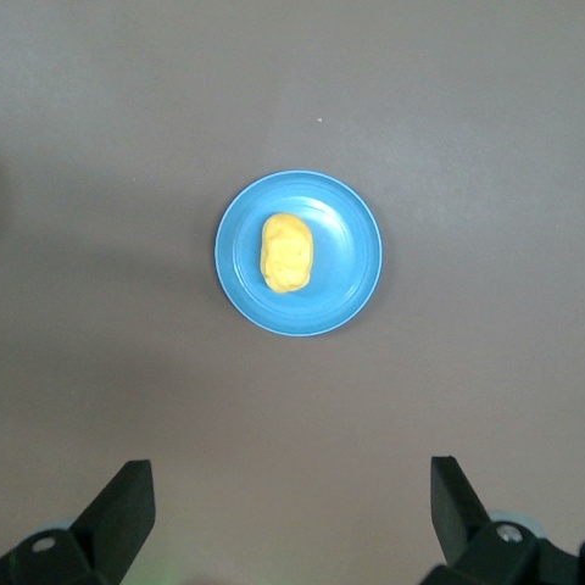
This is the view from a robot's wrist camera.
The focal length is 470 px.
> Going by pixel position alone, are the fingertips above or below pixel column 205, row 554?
The fingertips appear above pixel column 205, row 554 in the picture.
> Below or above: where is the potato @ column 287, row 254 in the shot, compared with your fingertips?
The potato @ column 287, row 254 appears above the fingertips in the shot.
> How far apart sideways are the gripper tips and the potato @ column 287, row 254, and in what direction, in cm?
That's 2.6 centimeters left.
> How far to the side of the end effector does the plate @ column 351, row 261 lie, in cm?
It's 4.9 centimeters right.
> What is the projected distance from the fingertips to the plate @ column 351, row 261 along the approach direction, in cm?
41.4 centimeters forward.
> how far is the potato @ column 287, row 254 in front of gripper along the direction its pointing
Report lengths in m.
That'd be 0.366 meters.
